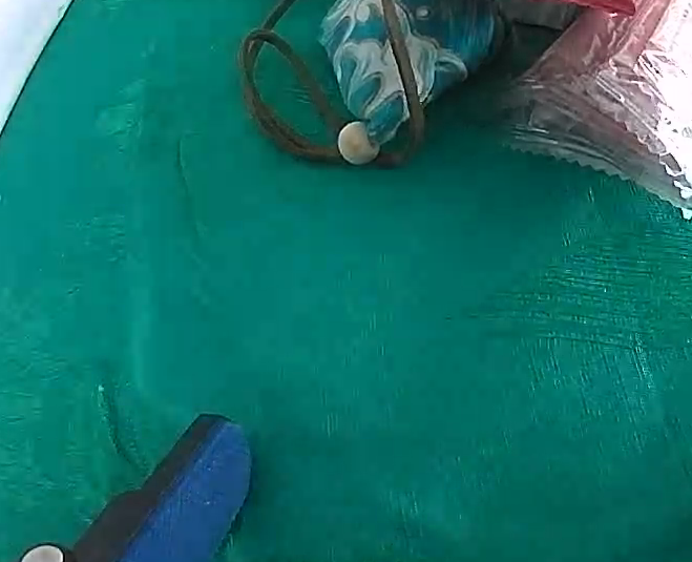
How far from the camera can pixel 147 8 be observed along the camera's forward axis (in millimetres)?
223

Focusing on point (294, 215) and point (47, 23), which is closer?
point (294, 215)

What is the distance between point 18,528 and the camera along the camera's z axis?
12.5cm

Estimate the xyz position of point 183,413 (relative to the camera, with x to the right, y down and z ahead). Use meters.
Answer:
(-0.035, 0.027, 0.131)

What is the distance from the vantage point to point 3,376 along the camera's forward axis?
14.7cm

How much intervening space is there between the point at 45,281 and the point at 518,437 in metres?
0.124

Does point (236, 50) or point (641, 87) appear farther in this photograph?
point (236, 50)

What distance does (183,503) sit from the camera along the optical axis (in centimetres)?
9.6

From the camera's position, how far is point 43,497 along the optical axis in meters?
0.128

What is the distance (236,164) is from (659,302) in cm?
10.9

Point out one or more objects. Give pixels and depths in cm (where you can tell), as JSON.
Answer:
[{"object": "blue patterned pouch", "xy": [405, 30]}, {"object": "pink packet", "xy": [670, 50], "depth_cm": 11.5}]

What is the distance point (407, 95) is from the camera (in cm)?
13.1

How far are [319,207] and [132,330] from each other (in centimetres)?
5.3

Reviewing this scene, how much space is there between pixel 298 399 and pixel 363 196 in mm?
51

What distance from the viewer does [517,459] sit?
0.363 ft

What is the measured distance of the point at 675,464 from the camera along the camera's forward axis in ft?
0.335

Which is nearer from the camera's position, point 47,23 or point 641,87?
point 641,87

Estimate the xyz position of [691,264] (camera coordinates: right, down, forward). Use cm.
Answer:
(7.2, -0.3, 12.2)
